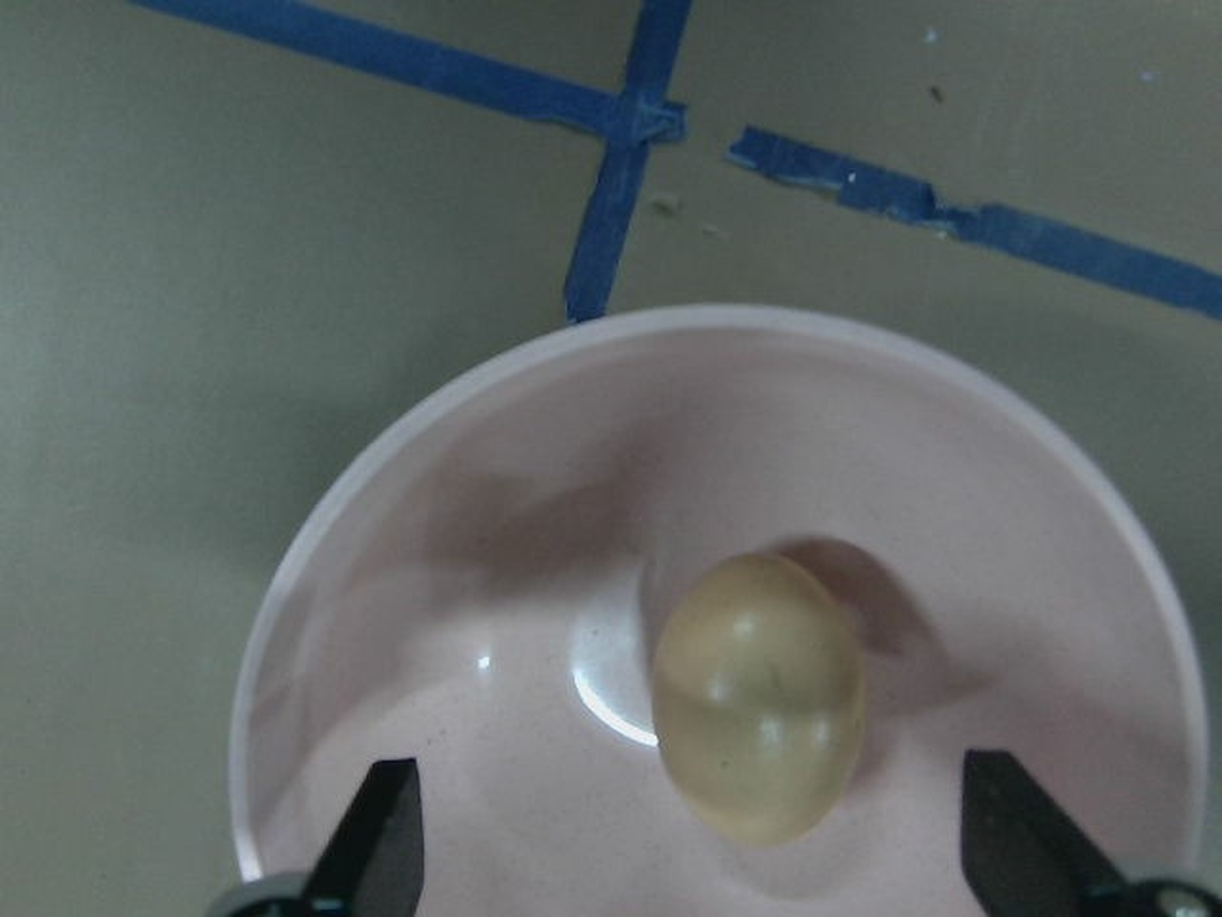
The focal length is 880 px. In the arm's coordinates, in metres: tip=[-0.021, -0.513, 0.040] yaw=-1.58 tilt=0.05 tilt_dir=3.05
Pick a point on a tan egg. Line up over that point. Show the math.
Tan egg: at (757, 690)
Where the gripper would land: (681, 759)
Gap right in the image ≈ 0.014 m
Gap up in the image ≈ 0.015 m
Image right, in the arm's axes = (cos(yaw), sin(yaw)) = (cos(-1.58), sin(-1.58)) = (-0.009, -1.000)
Image up, in the arm's axes = (-sin(yaw), cos(yaw)) = (1.000, -0.009)
Move = gap right · image right + gap up · image up = 0.014 · (-0.009, -1.000) + 0.015 · (1.000, -0.009) = (0.015, -0.014) m
Goal = tip + move = (-0.021, -0.513) + (0.015, -0.014) = (-0.006, -0.527) m
Length of the move = √(0.015² + (-0.014)²) = 0.021 m
Already lined up (within 0.02 m)? 0.021 ≥ 0.02, so no
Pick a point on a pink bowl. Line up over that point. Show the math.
Pink bowl: at (380, 574)
Where the gripper would land: (681, 759)
Gap right in the image ≈ -0.055 m
Gap up in the image ≈ 0.037 m
Image right, in the arm's axes = (cos(yaw), sin(yaw)) = (cos(-1.58), sin(-1.58)) = (-0.009, -1.000)
Image up, in the arm's axes = (-sin(yaw), cos(yaw)) = (1.000, -0.009)
Move = gap right · image right + gap up · image up = -0.055 · (-0.009, -1.000) + 0.037 · (1.000, -0.009) = (0.037, 0.055) m
Goal = tip + move = (-0.021, -0.513) + (0.037, 0.055) = (0.016, -0.458) m
Length of the move = √(0.037² + 0.055²) = 0.066 m
Already lined up (within 0.02 m)? 0.066 ≥ 0.02, so no
